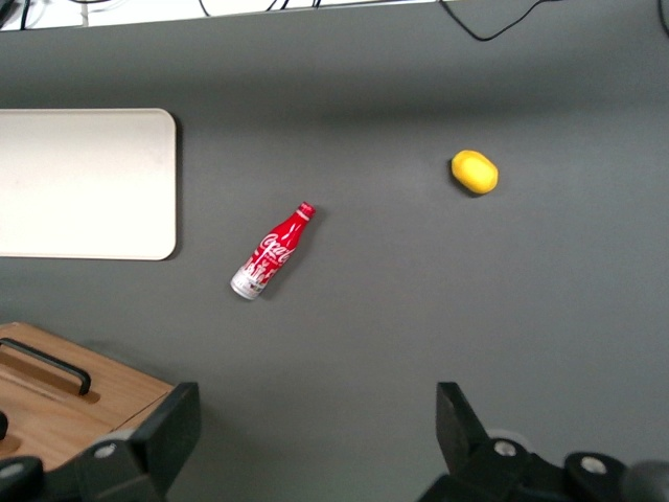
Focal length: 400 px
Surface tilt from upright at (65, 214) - 90°
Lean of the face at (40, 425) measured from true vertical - 3°
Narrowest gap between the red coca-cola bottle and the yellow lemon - 23 cm
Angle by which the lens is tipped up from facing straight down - 6°
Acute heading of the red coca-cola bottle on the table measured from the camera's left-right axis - 50°
